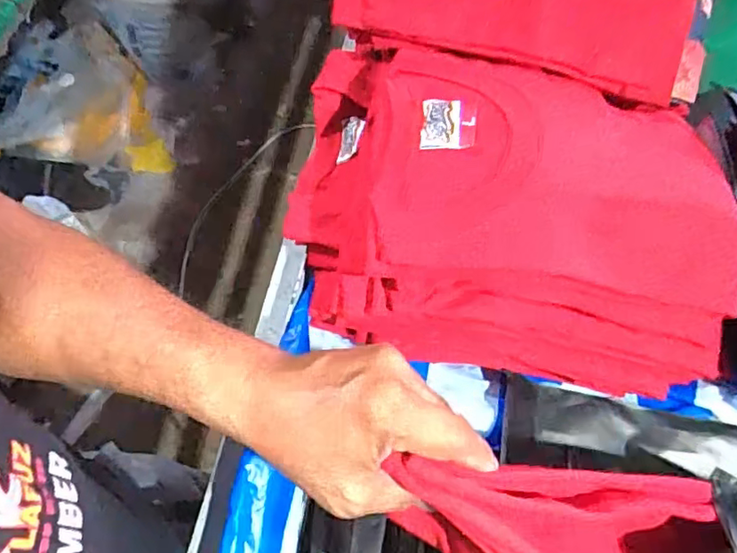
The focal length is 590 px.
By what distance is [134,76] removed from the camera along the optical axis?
1624 mm

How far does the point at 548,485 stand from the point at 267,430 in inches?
6.44

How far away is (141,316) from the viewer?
0.332 m

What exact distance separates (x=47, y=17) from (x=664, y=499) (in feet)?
5.848

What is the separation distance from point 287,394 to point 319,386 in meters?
0.018

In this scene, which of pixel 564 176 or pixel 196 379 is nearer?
pixel 196 379

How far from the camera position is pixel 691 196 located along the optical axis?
43.4 centimetres

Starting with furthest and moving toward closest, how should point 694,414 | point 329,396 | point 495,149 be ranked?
point 694,414, point 495,149, point 329,396

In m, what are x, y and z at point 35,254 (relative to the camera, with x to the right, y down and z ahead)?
(-0.191, -0.012, 0.334)

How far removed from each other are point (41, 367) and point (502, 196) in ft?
1.009

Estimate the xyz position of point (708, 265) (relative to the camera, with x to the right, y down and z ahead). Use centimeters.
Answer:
(24.3, -0.8, 42.4)

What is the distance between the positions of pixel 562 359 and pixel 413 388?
0.640 ft

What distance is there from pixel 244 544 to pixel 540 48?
0.445 m

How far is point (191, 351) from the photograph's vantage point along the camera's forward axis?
0.319 m

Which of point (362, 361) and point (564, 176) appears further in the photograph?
point (564, 176)

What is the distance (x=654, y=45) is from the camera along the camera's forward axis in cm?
48.9

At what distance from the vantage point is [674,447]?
0.462 meters

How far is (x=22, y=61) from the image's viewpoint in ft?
5.067

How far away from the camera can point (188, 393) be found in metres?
0.315

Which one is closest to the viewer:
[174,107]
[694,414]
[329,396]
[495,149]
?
[329,396]

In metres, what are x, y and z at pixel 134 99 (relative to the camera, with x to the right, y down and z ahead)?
(-0.659, -0.500, 1.645)

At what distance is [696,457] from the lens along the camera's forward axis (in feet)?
1.498

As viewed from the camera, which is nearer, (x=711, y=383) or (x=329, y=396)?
(x=329, y=396)
